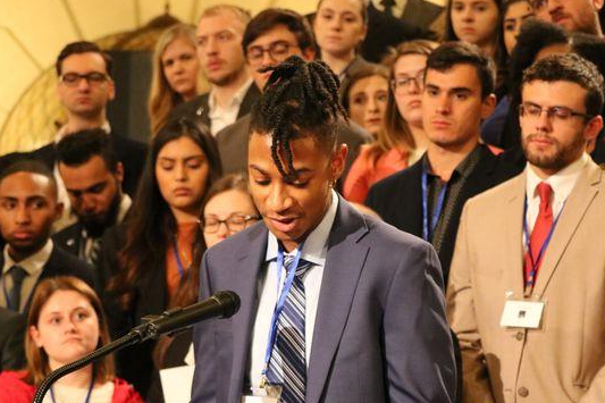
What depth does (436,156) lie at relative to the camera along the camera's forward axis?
29.4 feet

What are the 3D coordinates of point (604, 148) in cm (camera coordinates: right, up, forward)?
(105, 19, 881)

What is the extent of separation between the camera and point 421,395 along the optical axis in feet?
16.0

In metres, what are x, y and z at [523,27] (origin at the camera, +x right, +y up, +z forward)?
(0.88, 0.69, 10.04)

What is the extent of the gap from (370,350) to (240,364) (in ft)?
0.90

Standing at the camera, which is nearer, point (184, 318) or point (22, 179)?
point (184, 318)

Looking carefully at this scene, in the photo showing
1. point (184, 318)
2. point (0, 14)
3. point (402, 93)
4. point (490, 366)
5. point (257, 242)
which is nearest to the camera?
point (184, 318)

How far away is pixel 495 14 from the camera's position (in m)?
12.2

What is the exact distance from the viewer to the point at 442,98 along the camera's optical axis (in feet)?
29.4

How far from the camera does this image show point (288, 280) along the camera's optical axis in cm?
509

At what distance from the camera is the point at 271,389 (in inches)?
196

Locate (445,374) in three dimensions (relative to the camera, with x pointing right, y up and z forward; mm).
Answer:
(281, -339, 4983)

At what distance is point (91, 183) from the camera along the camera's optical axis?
11.5 meters

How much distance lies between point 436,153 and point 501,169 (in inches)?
12.8

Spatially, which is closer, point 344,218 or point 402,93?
point 344,218

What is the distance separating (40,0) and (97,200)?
431 inches

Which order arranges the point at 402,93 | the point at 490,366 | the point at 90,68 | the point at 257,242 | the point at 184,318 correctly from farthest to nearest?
the point at 90,68
the point at 402,93
the point at 490,366
the point at 257,242
the point at 184,318

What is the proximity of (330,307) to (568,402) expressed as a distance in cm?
248

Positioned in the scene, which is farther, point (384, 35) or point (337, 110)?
point (384, 35)

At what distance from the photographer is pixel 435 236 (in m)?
8.59

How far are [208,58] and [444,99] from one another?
11.6 ft

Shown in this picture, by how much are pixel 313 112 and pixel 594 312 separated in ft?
8.26

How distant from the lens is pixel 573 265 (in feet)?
24.5
